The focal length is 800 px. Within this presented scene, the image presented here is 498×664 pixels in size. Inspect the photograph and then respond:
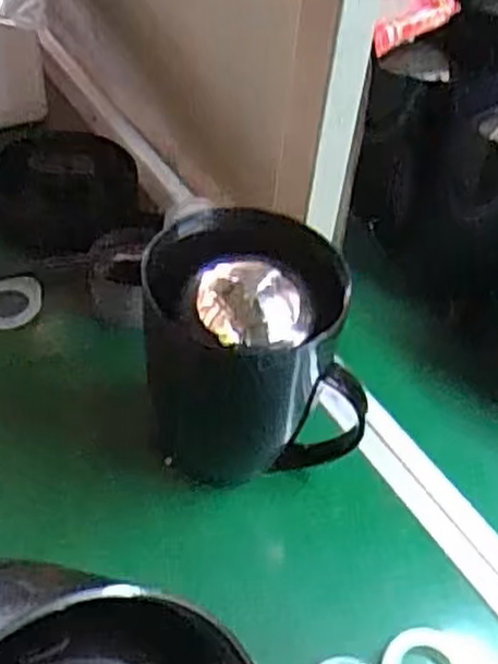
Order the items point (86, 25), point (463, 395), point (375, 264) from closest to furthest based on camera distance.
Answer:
point (463, 395)
point (375, 264)
point (86, 25)

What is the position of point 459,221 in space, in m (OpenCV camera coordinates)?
(0.199, -0.104, 0.758)

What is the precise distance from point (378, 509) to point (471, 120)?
1.156 ft

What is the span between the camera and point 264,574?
61.2 cm

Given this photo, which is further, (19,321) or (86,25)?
(86,25)

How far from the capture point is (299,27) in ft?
2.432

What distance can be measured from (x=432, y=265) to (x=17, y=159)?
433mm

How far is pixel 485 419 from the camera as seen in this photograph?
70.6cm

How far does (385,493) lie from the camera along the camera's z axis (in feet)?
1.983

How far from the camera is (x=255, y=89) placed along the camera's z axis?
90.1 centimetres

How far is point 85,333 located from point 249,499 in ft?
0.734

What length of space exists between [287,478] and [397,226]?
0.978 feet

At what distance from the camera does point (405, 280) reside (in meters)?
0.777

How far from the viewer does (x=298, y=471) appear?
61.1 centimetres

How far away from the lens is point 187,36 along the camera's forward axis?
0.858 metres

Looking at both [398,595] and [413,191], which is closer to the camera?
[398,595]

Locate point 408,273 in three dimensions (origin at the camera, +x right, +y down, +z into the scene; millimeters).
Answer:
(154, -57, 774)

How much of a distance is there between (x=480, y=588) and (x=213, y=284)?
11.60 inches

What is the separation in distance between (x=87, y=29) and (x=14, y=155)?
0.201 metres

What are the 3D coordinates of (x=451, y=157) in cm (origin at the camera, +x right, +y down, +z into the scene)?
(18.7, -16.0, 73.7)

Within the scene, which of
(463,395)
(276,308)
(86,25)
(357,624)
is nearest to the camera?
(276,308)

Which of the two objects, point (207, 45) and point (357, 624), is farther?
point (207, 45)

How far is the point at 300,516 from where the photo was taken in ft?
2.005
